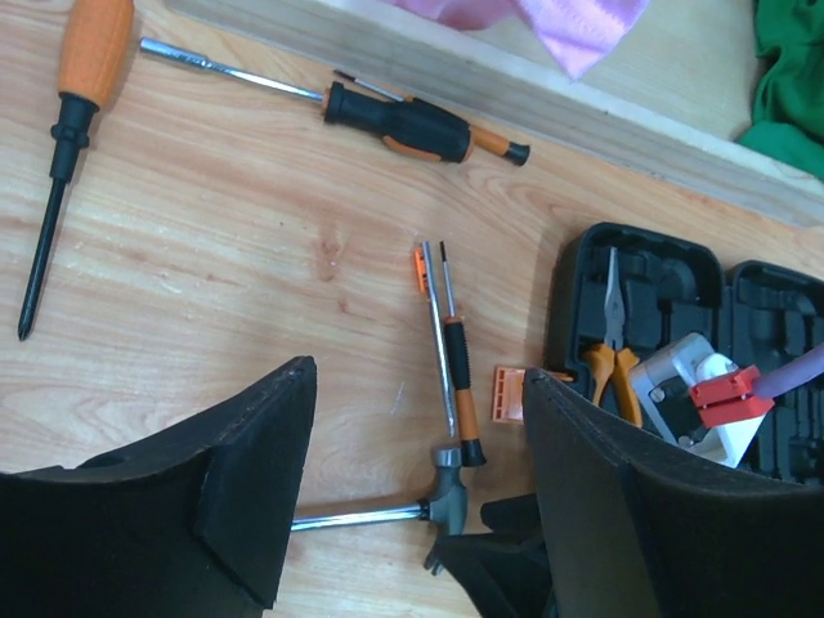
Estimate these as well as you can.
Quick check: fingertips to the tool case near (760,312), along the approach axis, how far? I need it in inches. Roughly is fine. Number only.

8

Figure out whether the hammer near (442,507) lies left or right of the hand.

right

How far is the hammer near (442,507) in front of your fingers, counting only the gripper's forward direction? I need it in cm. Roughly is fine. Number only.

2

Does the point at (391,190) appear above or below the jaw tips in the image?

above

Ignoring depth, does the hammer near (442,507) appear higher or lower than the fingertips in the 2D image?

lower

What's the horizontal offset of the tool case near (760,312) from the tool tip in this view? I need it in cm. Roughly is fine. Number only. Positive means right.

+29

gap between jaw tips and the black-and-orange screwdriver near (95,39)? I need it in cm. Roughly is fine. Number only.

24

